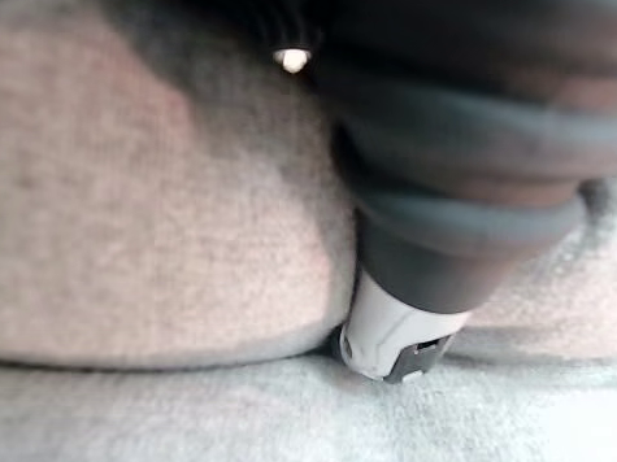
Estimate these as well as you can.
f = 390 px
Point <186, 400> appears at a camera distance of 6.8 cm.
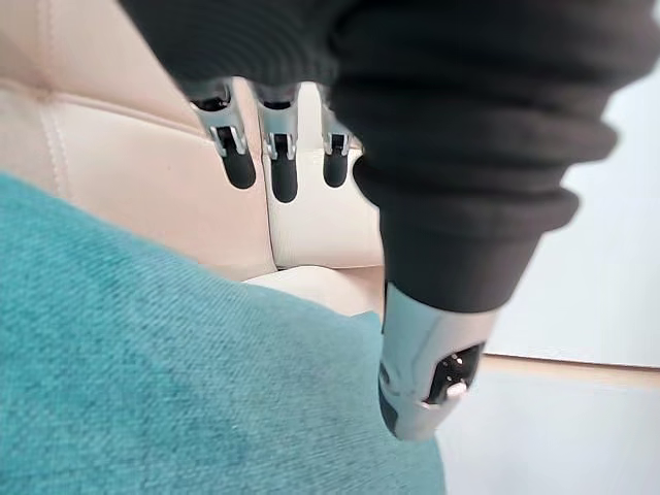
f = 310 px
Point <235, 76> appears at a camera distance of 7.1 cm.
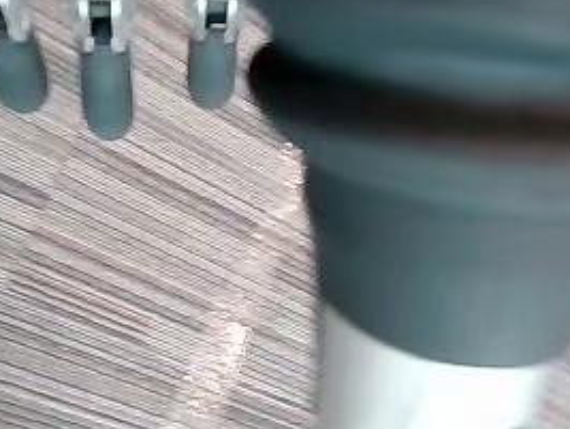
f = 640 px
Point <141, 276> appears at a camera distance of 58.6 cm.
